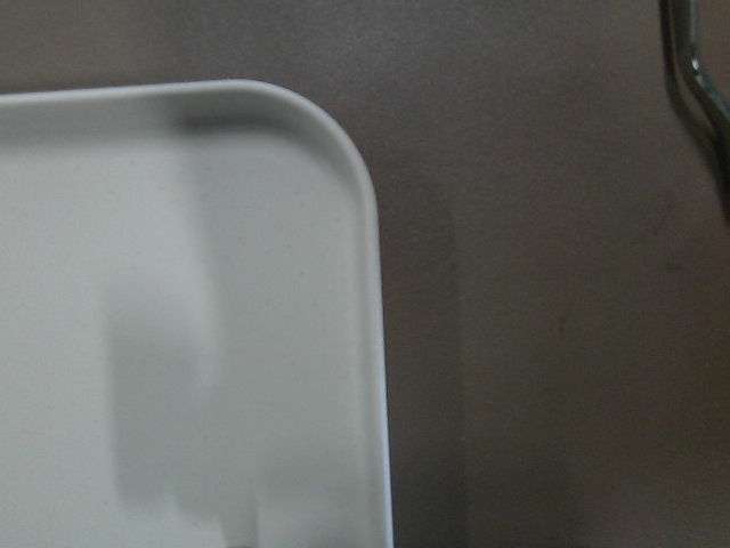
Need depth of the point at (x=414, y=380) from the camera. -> 14.6 centimeters
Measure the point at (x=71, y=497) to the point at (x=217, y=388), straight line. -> 5.3 centimeters
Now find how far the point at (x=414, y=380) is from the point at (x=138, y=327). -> 7.8 centimeters
